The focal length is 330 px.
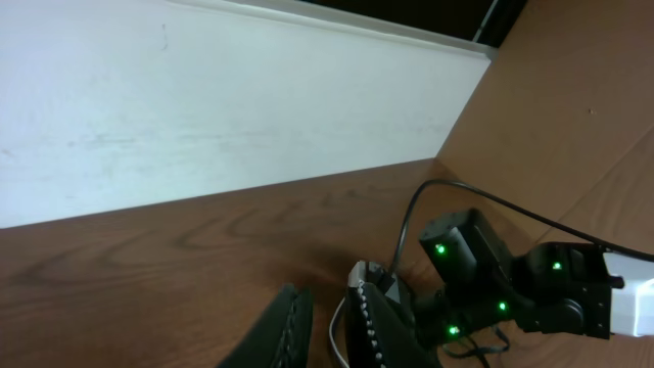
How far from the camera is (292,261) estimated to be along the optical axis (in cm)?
61.7

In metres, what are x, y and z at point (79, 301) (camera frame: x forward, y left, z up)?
(0.444, 0.338, -0.158)

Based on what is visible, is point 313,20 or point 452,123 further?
point 452,123

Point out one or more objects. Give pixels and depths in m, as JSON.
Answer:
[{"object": "white wall", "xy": [204, 112], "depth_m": 0.553}]

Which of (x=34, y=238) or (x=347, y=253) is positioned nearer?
(x=34, y=238)

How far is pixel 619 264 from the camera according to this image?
0.300m

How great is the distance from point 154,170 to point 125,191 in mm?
61

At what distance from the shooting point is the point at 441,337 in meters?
0.359

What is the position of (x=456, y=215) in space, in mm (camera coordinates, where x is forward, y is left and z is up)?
(363, -139, -34)

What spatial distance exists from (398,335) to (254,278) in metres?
0.532

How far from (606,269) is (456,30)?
788 mm

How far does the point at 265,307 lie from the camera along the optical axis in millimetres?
528

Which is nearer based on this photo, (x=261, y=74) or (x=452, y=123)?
(x=261, y=74)

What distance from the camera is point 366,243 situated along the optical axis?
0.720m

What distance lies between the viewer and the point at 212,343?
0.458 meters

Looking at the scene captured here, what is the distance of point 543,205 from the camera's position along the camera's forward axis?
3.043ft

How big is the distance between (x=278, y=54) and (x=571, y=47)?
2.429 feet

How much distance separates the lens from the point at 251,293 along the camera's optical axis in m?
0.538
